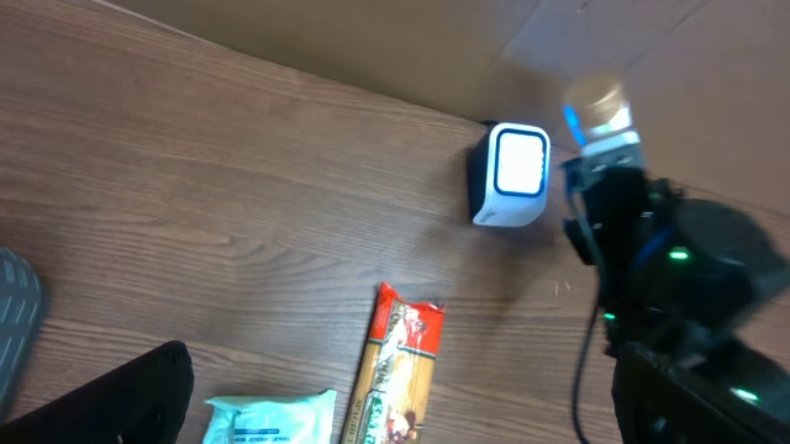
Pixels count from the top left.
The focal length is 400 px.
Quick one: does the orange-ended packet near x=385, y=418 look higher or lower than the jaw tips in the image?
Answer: Lower.
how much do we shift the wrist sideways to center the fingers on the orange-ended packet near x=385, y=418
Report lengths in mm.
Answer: 13 millimeters to the left.
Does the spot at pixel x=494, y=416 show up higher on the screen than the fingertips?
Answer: No.
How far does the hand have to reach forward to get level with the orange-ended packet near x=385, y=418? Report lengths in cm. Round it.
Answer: 22 centimeters.
